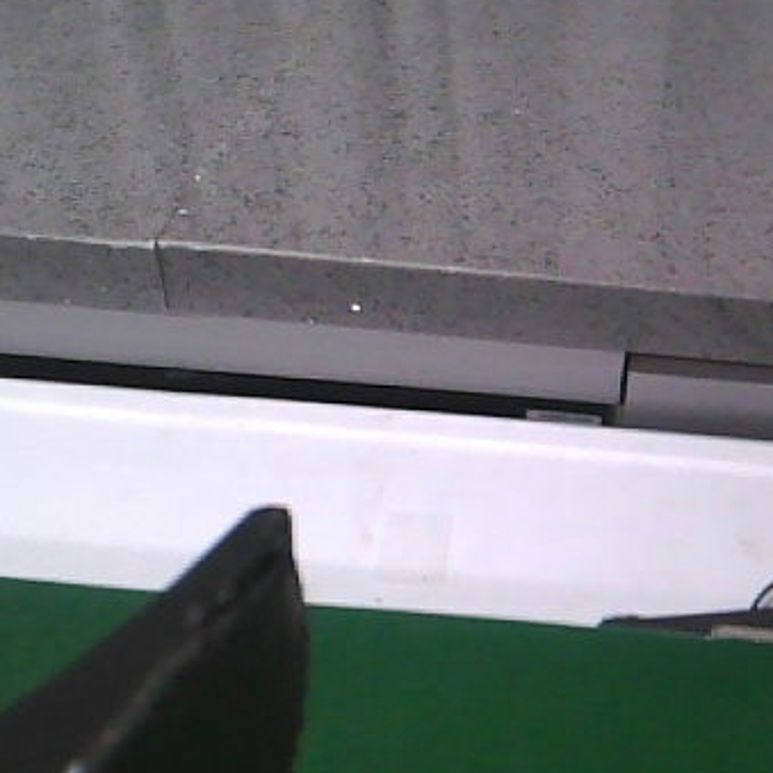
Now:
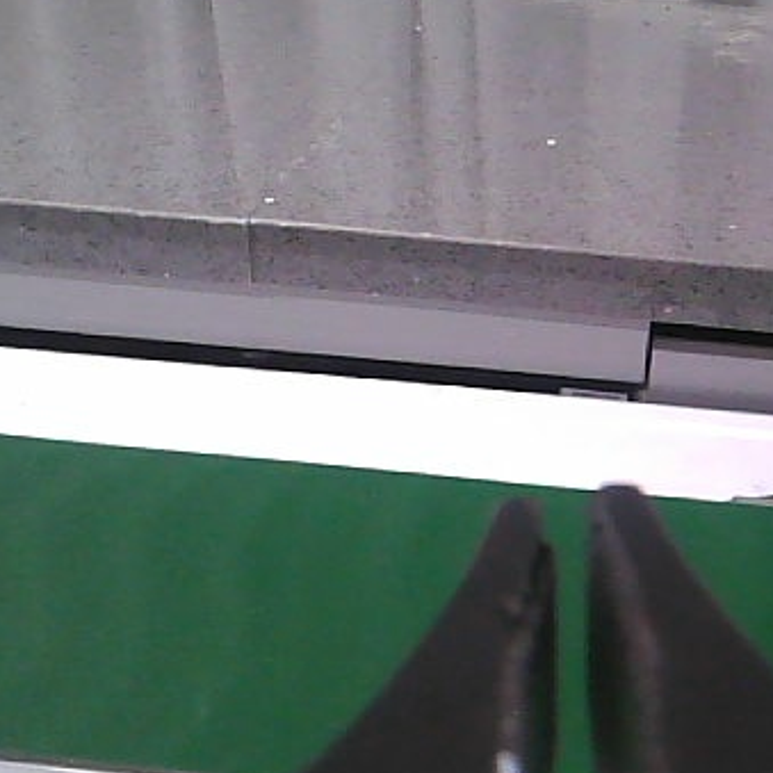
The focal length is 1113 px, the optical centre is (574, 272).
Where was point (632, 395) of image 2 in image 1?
[607, 417]
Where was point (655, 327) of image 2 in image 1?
[631, 355]
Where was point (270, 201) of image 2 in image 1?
[183, 214]
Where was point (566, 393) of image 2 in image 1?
[532, 416]
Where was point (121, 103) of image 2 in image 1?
[19, 63]
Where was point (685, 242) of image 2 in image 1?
[666, 262]
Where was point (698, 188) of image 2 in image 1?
[684, 176]
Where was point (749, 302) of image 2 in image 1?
[739, 334]
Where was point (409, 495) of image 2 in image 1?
[334, 650]
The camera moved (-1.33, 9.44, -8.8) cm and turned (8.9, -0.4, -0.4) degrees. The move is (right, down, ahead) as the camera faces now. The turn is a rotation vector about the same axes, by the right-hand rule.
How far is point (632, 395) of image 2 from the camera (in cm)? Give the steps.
Same point in image 1: (607, 417)
Lens distortion: small
Without the rotation = (607, 417) rotated by (-8.9, 0.4, 0.4) degrees = (614, 598)
Disparity in y = 598 − 395 = 203 px
Pixels from centre = 598 − 272 = 326 px
Depth = (focal length × move down − pixels from centre × move ahead) ÷ disparity = (1113 × 9.44 − 326 × (-8.8)) ÷ 203 = (10506.72 − (-2868.8)) ÷ 203 = 13375.52 ÷ 203 = 65.9 cm
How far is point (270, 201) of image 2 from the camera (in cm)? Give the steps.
Same point in image 1: (183, 214)
Lens distortion: small
Without the rotation = (183, 214) rotated by (-8.9, 0.4, 0.4) degrees = (190, 385)
Disparity in y = 385 − 201 = 184 px
Pixels from centre = 385 − 272 = 113 px
Depth = (focal length × move down − pixels from centre × move ahead) ÷ disparity = (1113 × 9.44 − 113 × (-8.8)) ÷ 184 = (10506.72 − (-994.4)) ÷ 184 = 11501.12 ÷ 184 = 62.5 cm
